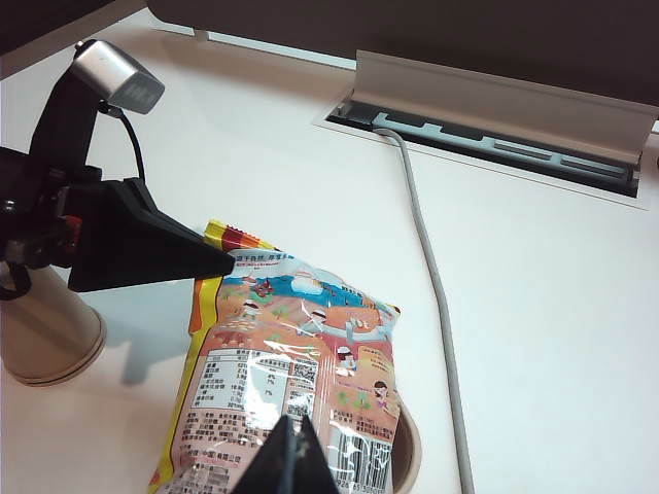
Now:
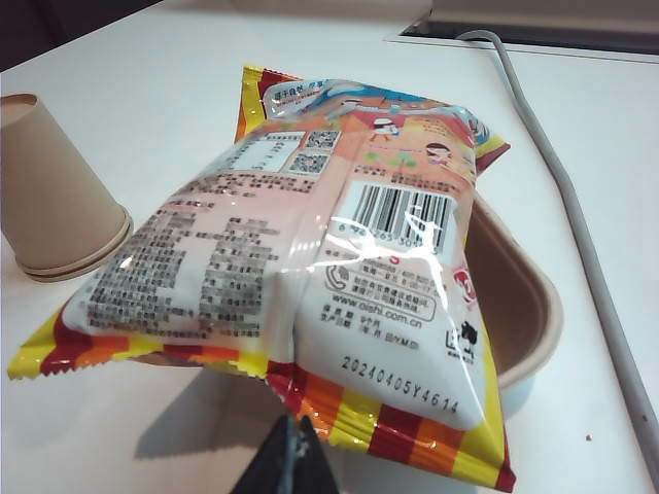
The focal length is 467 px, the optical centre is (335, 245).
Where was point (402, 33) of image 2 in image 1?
[327, 117]
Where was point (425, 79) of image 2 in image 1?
[346, 177]
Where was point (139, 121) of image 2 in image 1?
hidden
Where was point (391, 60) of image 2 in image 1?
[318, 150]
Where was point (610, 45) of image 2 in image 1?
[489, 152]
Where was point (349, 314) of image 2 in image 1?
out of view
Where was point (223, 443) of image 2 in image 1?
out of view
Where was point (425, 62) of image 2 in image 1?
[346, 156]
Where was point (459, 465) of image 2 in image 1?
out of view
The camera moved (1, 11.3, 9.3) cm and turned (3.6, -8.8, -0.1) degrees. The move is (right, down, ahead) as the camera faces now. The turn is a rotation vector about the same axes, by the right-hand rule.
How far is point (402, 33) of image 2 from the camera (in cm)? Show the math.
In image 1: (327, 117)
Lens distortion: small
With the camera's turn undone = (327, 117) rotated by (-3.6, 8.8, 0.1) degrees = (399, 147)
Shift in y = 147 - 33 = 114 px
Pixels from centre = 147 - 245 = -98 px
Depth = (focal length * move down - pixels from centre * move ahead) / shift = (467 * 11.3 - (-98) * 9.3) / 114 = (5277.1 - (-911.4)) / 114 = 6188.5 / 114 = 54.3 cm
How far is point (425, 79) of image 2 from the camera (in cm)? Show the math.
In image 1: (346, 177)
Lens distortion: small
With the camera's turn undone = (346, 177) rotated by (-3.6, 8.8, 0.1) degrees = (418, 206)
Shift in y = 206 - 79 = 127 px
Pixels from centre = 206 - 245 = -39 px
Depth = (focal length * move down - pixels from centre * move ahead) / shift = (467 * 11.3 - (-39) * 9.3) / 127 = (5277.1 - (-362.7)) / 127 = 5639.8 / 127 = 44.4 cm
